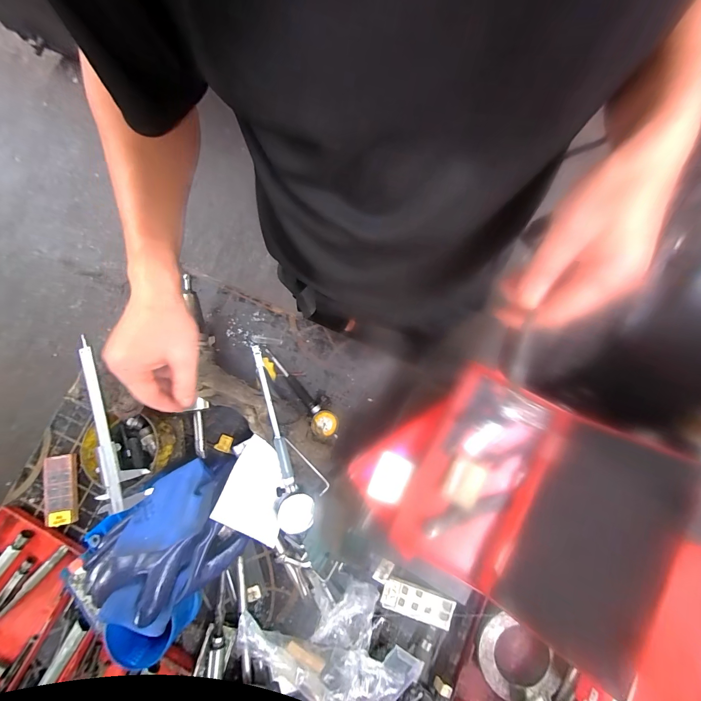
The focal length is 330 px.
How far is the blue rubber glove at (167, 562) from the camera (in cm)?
43.4
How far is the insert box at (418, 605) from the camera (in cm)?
46.2
